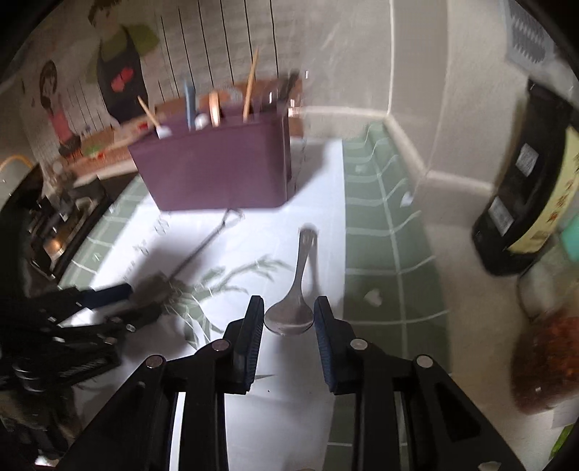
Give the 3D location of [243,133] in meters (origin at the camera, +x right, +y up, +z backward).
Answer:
(-0.040, 0.100, -0.178)

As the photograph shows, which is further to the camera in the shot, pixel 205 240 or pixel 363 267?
pixel 205 240

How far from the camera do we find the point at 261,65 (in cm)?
27.7

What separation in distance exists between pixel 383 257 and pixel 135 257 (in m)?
0.274

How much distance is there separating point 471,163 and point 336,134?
0.240 m

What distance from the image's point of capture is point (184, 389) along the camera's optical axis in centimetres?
6.4

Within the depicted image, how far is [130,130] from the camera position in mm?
386

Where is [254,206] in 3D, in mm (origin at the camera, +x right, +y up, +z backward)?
(-39, 44, -245)

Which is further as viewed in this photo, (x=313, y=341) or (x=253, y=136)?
(x=253, y=136)

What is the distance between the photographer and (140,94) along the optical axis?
12.34 inches

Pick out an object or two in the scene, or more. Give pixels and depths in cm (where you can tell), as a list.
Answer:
- holder (217, 174): 21.4 cm
- dark bottle (524, 203)
- plain metal spoon (302, 264): 19.4 cm

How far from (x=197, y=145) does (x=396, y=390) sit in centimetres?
23.5

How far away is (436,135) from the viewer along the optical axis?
15.5cm

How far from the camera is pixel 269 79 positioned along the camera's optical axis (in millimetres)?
298

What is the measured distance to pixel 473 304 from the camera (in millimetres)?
150

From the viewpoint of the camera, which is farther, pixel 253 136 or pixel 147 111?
pixel 147 111

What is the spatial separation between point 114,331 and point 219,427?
0.399 feet

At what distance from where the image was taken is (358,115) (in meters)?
0.315
